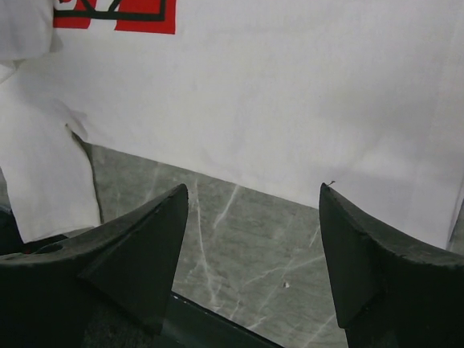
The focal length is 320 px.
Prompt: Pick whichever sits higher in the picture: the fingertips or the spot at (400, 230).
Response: the fingertips

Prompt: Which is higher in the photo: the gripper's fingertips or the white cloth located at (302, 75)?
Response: the white cloth located at (302, 75)

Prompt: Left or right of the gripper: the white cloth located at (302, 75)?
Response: right

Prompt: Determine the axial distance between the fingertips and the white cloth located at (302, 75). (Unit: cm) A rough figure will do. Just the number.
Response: 10

